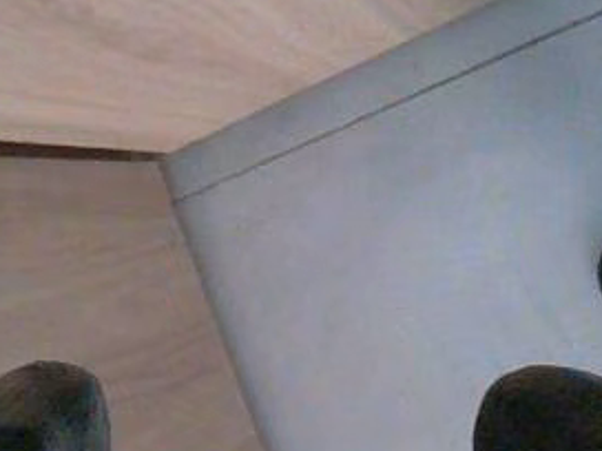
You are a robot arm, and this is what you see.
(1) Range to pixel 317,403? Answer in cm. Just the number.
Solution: 72.3
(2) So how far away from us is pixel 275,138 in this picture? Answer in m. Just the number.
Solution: 0.721
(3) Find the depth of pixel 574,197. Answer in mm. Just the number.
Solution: 657
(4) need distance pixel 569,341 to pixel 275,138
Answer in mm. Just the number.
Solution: 272
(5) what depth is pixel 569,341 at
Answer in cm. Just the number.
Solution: 66.4
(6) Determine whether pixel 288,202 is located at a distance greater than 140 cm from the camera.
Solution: Nope
